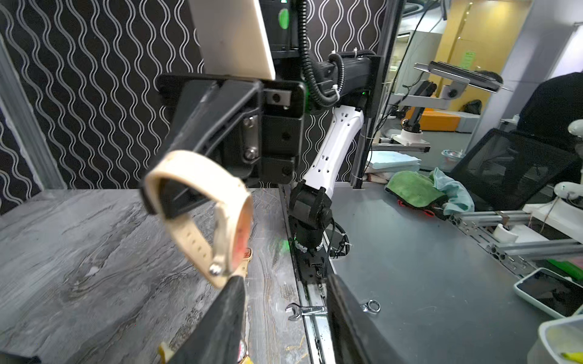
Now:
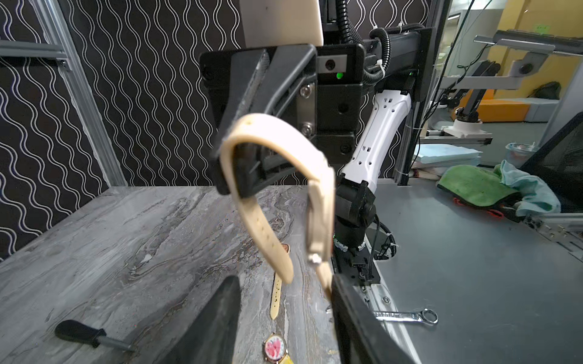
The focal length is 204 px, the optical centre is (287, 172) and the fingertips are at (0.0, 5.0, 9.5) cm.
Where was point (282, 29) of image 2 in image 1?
[236, 61]
